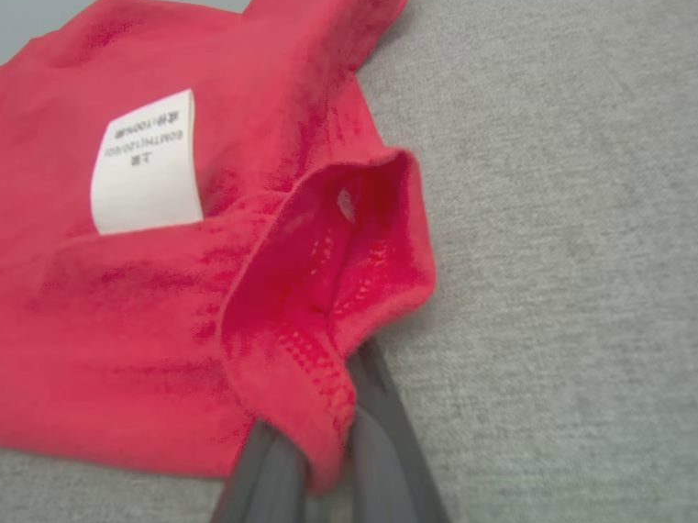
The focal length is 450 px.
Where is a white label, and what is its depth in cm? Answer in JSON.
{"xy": [145, 196], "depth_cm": 10.7}
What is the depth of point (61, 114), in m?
0.21
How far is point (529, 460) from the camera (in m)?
0.08
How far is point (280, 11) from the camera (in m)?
0.21
